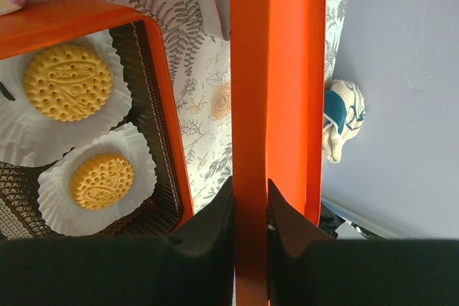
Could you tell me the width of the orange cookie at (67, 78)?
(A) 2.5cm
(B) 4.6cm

(B) 4.6cm

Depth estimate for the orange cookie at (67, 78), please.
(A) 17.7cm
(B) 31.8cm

(A) 17.7cm

